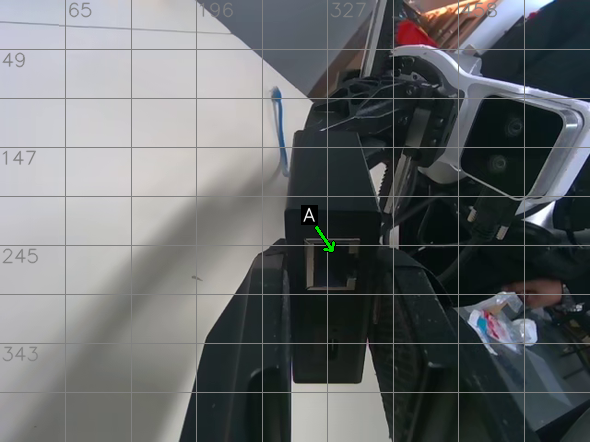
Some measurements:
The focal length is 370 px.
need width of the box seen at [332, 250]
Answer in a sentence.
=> A grasp on the box seen at [332, 250] requires a jaw opening of about 19 mm.
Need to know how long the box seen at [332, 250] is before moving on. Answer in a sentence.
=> The actual length of the box seen at [332, 250] is close to 71 mm.
